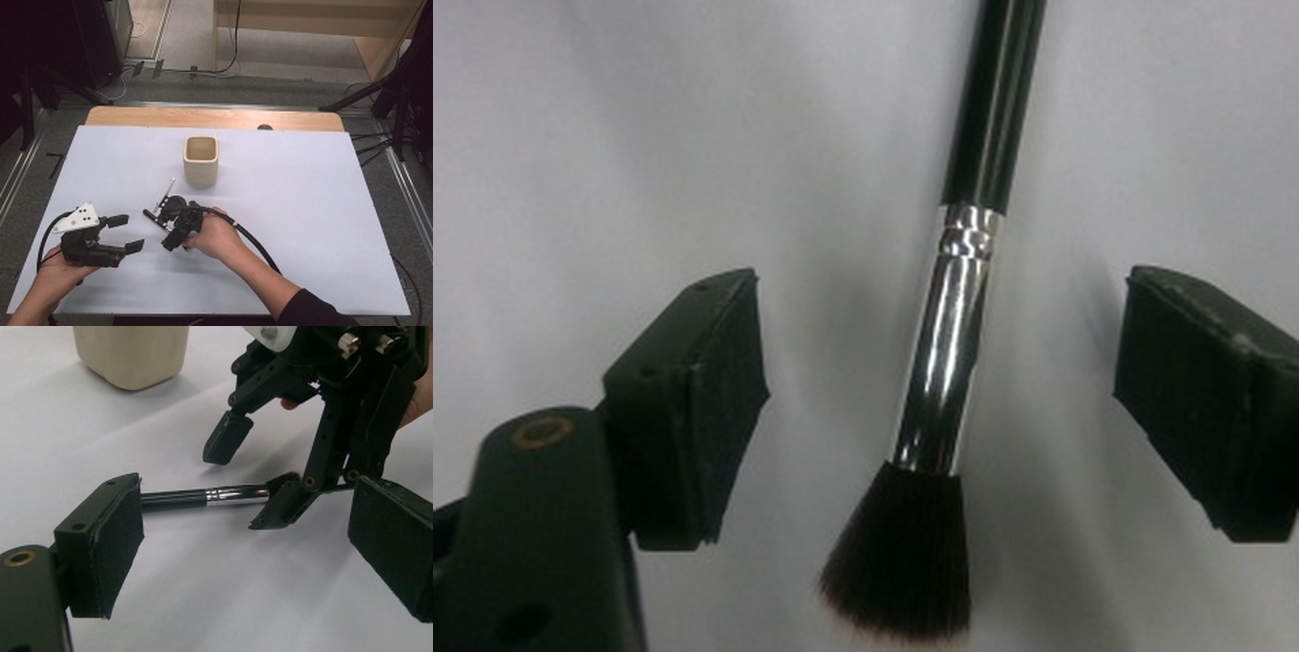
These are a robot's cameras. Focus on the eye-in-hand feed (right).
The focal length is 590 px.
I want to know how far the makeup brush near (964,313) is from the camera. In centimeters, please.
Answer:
10.2 cm.
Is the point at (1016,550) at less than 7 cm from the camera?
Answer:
No.
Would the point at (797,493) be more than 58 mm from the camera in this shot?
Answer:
Yes.
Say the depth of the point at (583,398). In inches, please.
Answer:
4.8 in.
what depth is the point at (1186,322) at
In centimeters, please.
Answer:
7.6 cm.
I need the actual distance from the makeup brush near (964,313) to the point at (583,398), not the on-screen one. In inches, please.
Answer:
3.1 in.
